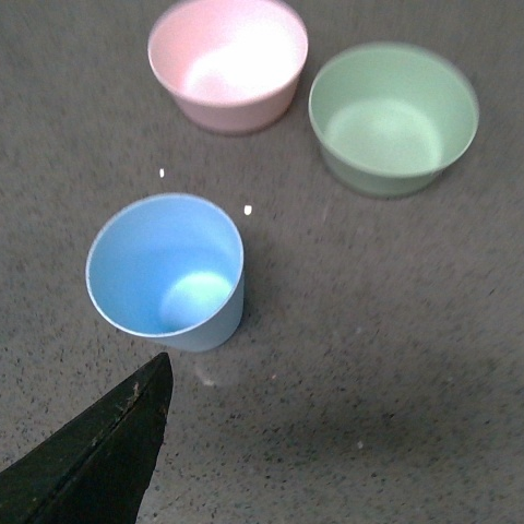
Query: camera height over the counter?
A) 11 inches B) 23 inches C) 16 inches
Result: A
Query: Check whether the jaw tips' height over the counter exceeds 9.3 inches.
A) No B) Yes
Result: A
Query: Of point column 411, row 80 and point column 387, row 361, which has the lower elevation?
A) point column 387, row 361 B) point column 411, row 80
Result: A
